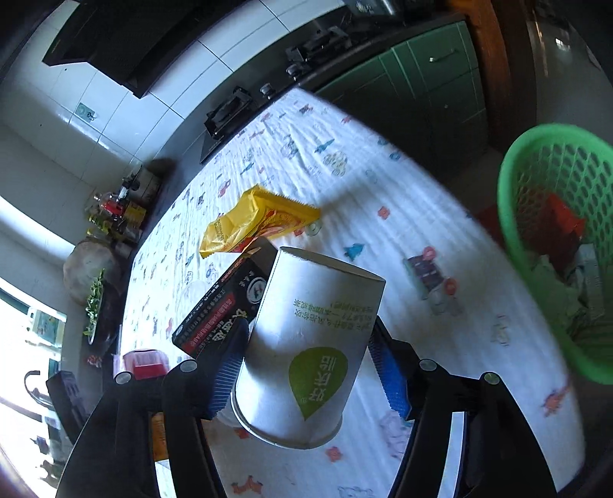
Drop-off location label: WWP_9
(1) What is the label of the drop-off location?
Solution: WWP_9
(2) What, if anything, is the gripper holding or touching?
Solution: The gripper is holding a white paper cup with a green leaf-shaped mark on it.
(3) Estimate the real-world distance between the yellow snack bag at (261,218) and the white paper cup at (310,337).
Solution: A straight line from the yellow snack bag at (261,218) to the white paper cup at (310,337) would be 0.125 m long.
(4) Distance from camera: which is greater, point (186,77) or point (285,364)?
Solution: Comparing how far point (186,77) and point (285,364) are from the camera, the farther is point (186,77).
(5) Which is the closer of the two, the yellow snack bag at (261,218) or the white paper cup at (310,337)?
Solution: Of the yellow snack bag at (261,218) and the white paper cup at (310,337), the camera is closer to the white paper cup.
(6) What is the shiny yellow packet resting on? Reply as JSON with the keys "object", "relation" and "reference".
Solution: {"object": "yellow packet", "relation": "on", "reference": "table with a patterned white cover"}
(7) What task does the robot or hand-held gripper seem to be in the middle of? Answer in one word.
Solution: Tidying
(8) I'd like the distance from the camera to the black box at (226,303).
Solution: Measured from the camera, the black box at (226,303) is 0.197 m away.
